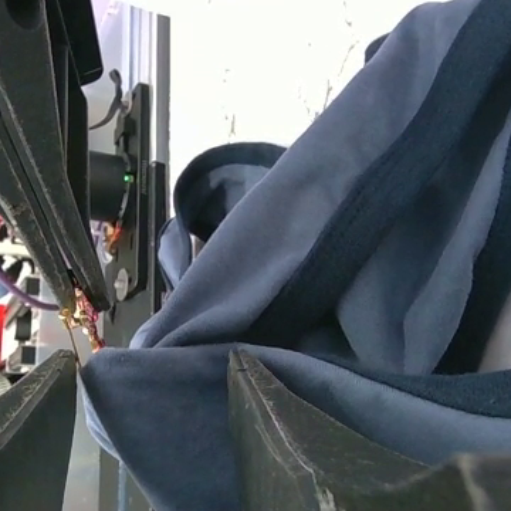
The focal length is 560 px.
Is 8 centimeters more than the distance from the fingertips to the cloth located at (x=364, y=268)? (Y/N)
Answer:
Y.
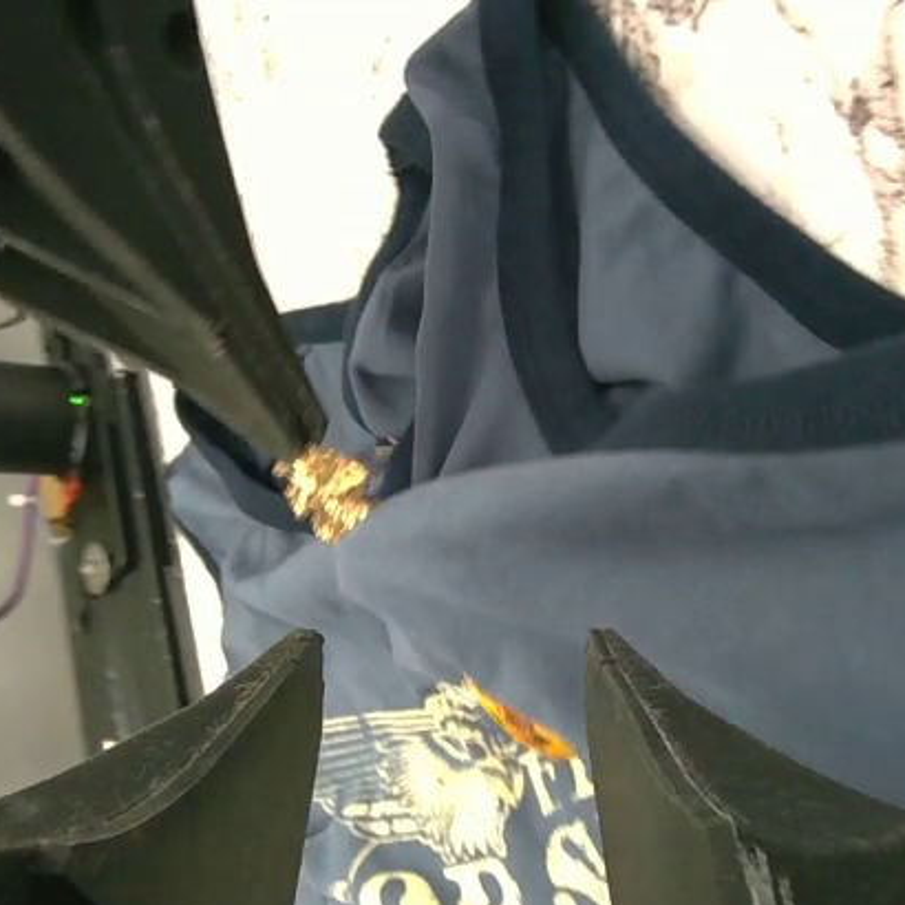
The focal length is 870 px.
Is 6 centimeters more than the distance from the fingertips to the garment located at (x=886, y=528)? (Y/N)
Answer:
N.
